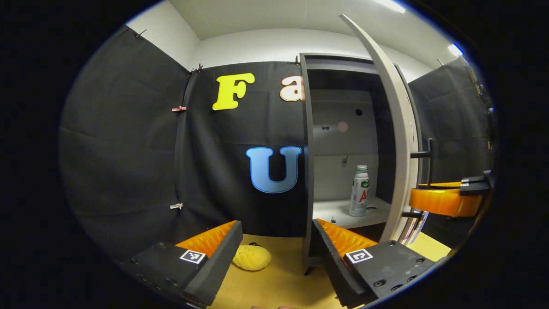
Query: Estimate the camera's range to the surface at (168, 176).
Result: Depth: 76.3 centimetres.
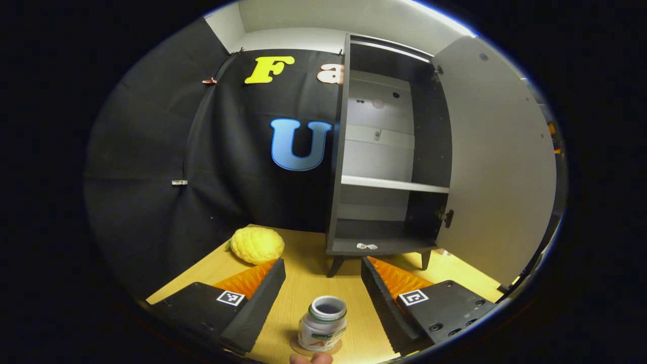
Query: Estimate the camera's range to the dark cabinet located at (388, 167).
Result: Depth: 67.0 centimetres.
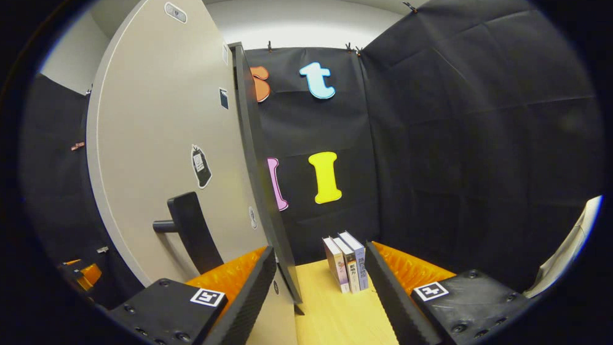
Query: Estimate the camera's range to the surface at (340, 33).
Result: Depth: 95.8 centimetres.
